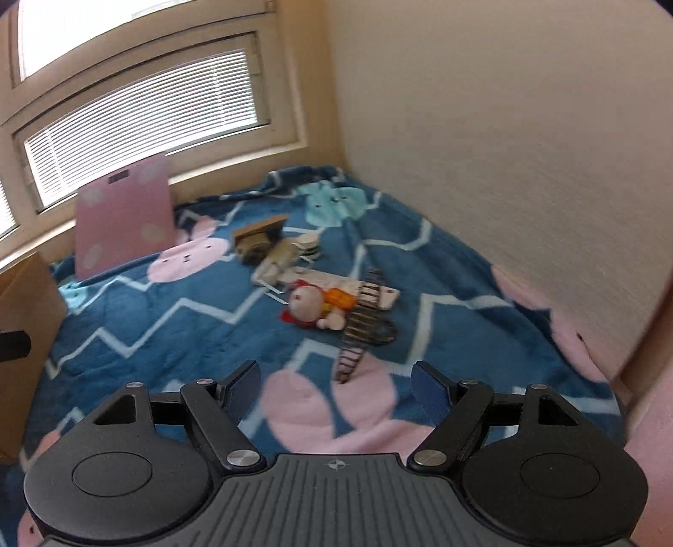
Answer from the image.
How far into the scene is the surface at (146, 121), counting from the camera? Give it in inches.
around 24.1 inches
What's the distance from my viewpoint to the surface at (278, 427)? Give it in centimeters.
around 24.1 centimeters
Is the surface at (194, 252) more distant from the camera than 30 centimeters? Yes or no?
yes
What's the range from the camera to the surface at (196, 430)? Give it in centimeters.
around 6.8 centimeters
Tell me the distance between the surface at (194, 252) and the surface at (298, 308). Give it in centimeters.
around 31.1 centimeters
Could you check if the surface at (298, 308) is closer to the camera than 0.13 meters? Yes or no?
no
